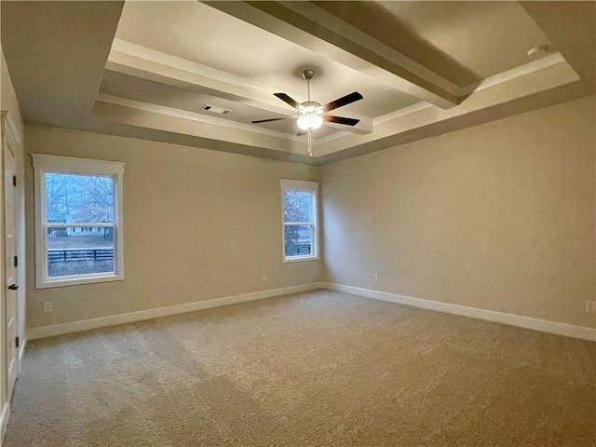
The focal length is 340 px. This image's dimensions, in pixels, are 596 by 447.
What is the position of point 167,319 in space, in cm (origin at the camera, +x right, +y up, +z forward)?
(-184, -136, 474)

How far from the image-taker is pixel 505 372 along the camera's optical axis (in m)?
2.88

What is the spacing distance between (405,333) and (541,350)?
4.29 feet

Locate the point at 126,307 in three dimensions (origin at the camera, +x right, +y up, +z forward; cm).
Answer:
(-239, -117, 470)

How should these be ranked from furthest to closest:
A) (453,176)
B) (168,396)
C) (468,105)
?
(453,176), (468,105), (168,396)

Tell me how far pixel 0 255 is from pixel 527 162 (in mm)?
5209

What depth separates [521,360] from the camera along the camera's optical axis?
3.11 meters

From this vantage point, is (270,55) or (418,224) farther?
(418,224)

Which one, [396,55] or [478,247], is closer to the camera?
[396,55]

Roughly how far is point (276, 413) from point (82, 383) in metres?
1.75

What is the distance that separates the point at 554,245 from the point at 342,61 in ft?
10.5

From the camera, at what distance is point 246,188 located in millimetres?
5922

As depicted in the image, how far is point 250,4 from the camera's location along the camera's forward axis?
7.16 feet

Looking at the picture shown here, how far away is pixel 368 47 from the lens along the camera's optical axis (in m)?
2.92

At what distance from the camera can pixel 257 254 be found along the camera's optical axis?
237 inches

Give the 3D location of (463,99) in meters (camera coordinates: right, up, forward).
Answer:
(2.00, 1.51, 4.09)

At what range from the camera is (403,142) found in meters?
5.32

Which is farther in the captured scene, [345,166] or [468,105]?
[345,166]

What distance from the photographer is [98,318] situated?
4.48 m

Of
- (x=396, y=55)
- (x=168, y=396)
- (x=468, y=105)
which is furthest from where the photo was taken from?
(x=468, y=105)

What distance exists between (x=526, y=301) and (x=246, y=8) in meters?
4.38

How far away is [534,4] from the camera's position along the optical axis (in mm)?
2154

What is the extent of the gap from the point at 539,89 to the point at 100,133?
5269 millimetres
